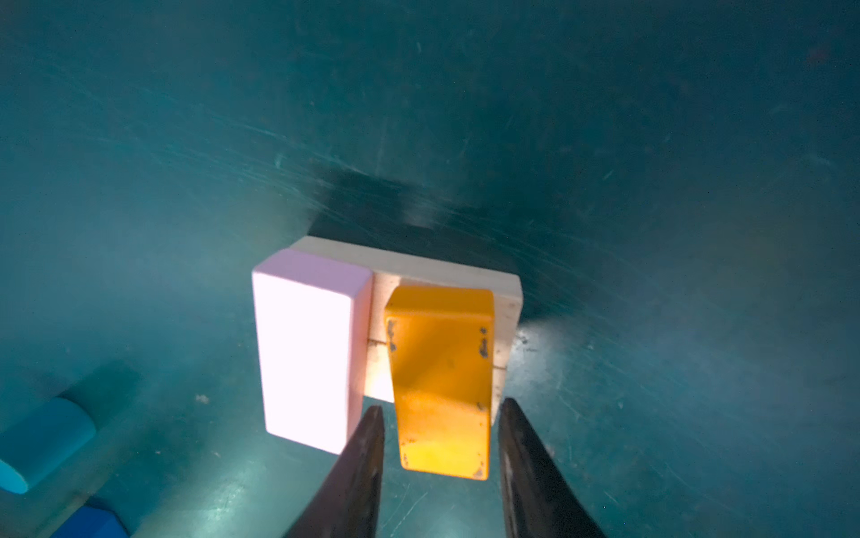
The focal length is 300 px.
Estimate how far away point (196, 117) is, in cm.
9.6
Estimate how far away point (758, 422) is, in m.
0.103
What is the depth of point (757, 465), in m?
0.109
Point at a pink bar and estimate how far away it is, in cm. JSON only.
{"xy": [311, 292], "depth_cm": 7.8}
